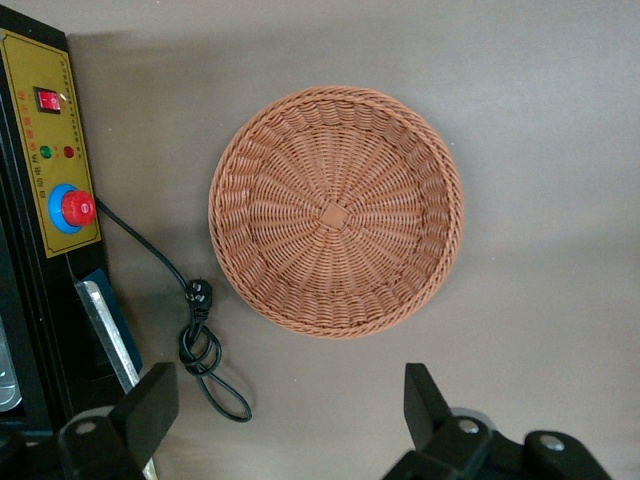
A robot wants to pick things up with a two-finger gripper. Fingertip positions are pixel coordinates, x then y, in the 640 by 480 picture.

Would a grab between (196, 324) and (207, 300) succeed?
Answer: No

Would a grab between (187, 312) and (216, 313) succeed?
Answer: Yes

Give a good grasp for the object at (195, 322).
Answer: [[181, 312], [222, 313]]

